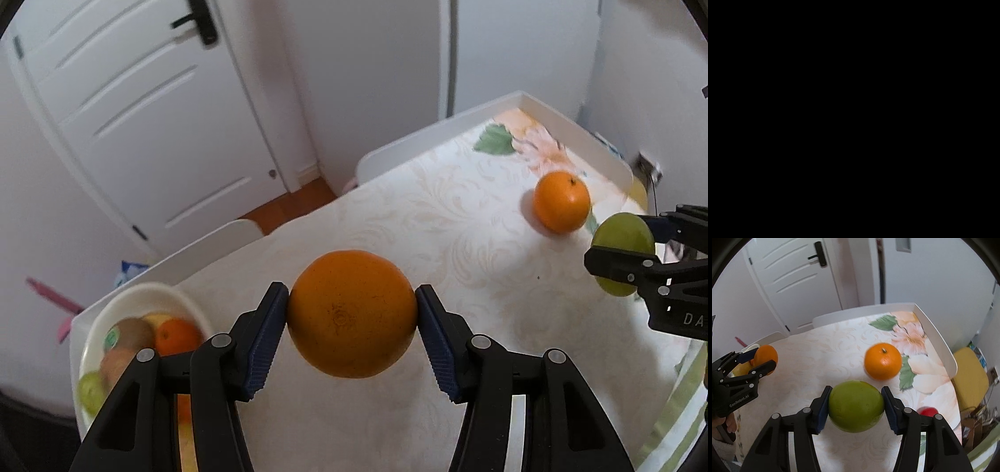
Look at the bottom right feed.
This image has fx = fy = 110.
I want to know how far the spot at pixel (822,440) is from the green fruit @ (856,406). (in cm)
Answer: 11.8 centimeters
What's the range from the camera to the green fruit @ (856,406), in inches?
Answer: 3.2 inches
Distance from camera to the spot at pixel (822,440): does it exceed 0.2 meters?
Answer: no
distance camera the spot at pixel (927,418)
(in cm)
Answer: 6.4 centimeters
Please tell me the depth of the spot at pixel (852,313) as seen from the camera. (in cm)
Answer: 24.6 centimeters
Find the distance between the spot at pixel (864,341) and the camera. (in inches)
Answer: 9.0 inches
